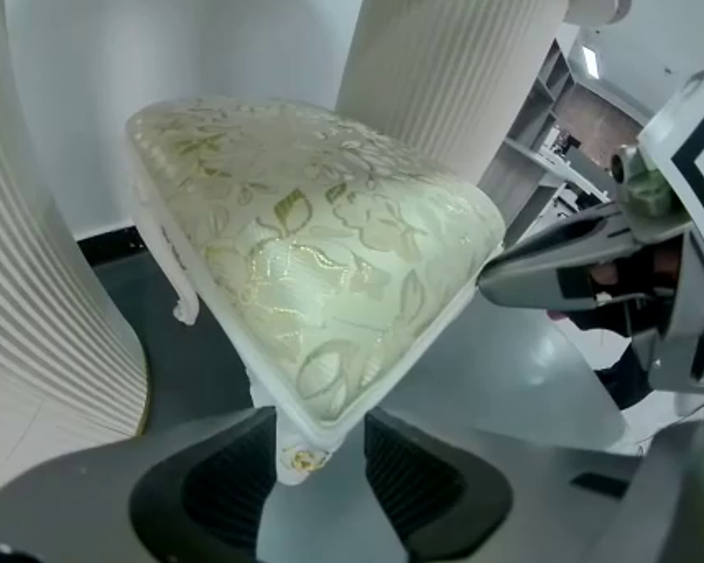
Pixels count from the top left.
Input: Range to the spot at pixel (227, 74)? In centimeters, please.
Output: 38.2
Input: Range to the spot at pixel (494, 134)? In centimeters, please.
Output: 31.1
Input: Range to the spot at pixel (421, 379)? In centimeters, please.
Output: 52.5
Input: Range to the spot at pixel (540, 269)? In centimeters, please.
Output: 11.8
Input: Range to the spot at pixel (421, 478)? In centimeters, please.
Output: 6.2
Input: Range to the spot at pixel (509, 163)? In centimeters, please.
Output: 93.1
